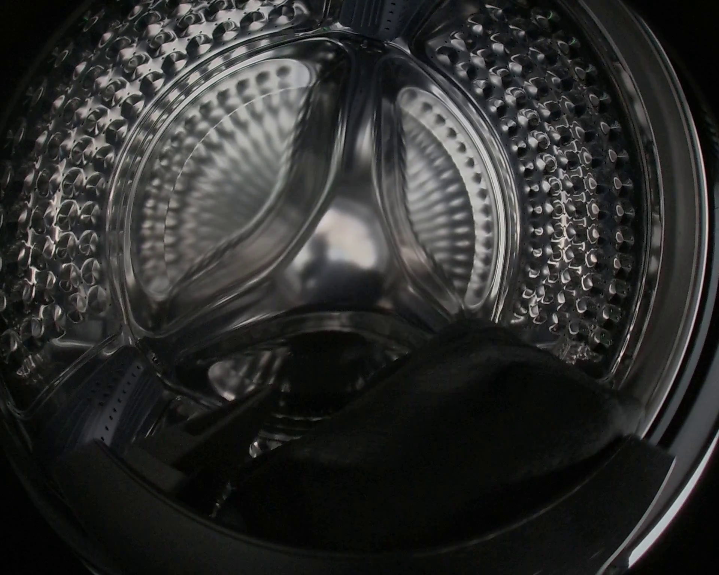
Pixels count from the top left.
<question>How far away does point (203,391) sit from the point where this was shot?</question>
<answer>17.3 centimetres.</answer>
